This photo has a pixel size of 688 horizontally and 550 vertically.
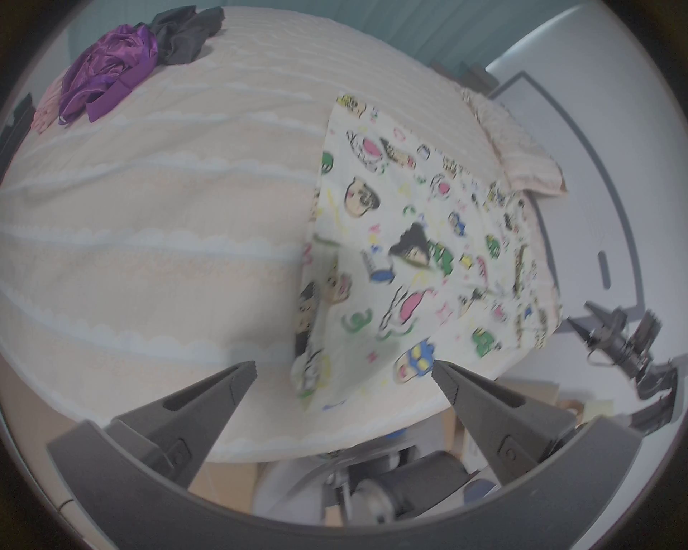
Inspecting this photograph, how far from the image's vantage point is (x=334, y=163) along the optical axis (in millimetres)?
177

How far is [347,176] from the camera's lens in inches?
7.06

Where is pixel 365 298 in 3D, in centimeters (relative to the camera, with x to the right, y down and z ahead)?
(1.8, 1.9, 15.1)

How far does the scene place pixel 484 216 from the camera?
0.978 ft

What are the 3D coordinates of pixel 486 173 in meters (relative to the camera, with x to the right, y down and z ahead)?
(0.389, -0.277, 0.388)

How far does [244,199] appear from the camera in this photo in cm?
13.7

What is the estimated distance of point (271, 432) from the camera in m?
0.109

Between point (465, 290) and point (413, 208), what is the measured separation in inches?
4.62

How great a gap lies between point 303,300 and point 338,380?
0.068 metres

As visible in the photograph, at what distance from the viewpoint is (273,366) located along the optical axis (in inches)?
4.81

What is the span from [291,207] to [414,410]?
0.770 feet

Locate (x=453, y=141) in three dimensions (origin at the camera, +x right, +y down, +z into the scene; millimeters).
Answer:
(263, -320, 344)

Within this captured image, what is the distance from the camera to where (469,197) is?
0.288m

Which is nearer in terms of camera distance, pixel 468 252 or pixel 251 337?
pixel 251 337

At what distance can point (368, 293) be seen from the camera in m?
0.153

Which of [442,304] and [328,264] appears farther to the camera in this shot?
[442,304]

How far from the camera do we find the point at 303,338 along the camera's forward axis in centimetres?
13.5

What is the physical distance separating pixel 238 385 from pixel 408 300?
0.148m

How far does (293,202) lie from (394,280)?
0.113 metres

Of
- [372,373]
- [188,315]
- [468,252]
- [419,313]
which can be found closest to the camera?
[188,315]

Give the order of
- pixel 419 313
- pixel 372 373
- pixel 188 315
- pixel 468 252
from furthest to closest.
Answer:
pixel 468 252 > pixel 419 313 > pixel 372 373 > pixel 188 315

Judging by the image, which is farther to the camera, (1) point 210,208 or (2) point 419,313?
(2) point 419,313

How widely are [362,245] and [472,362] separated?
22.0 cm
